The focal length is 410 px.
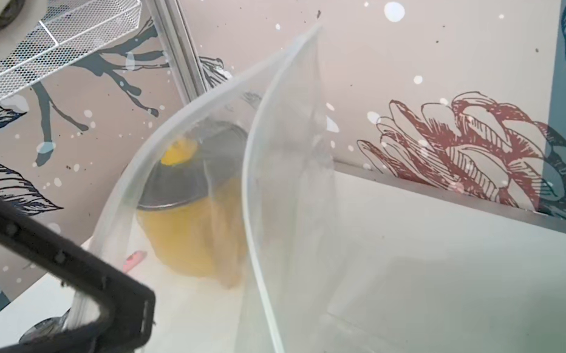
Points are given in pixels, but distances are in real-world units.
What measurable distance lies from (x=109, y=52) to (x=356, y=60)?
403 millimetres

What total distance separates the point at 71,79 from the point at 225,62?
0.866ft

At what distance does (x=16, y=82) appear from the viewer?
0.484 m

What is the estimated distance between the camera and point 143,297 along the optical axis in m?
0.121

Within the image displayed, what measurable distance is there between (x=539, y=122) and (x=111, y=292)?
1.587 feet

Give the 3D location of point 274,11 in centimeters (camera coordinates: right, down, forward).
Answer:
(-1.5, -22.6, 59.2)

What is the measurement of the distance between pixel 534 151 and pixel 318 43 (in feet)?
0.902

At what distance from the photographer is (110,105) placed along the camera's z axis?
0.672 metres

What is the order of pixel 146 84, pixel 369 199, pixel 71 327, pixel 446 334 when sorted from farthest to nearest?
pixel 146 84 → pixel 369 199 → pixel 446 334 → pixel 71 327

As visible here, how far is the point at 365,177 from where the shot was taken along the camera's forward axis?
619 mm

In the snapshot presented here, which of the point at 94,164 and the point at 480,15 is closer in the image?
the point at 480,15

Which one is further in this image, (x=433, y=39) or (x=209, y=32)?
(x=209, y=32)

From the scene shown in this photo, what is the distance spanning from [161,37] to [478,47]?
19.91 inches

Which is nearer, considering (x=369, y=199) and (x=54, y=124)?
(x=369, y=199)

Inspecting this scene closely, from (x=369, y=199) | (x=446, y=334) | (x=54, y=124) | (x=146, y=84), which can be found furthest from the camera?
(x=146, y=84)

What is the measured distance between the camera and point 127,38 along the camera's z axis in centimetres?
66.9

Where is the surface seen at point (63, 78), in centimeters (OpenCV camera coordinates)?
(-35.3, -14.8, 59.8)

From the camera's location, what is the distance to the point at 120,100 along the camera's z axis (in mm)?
685

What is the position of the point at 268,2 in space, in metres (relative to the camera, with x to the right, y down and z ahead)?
(-0.024, -0.237, 0.588)

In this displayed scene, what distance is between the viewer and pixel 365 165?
0.652 m

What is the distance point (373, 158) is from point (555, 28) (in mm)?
262

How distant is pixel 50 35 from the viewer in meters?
0.476

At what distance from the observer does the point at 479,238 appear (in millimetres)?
491
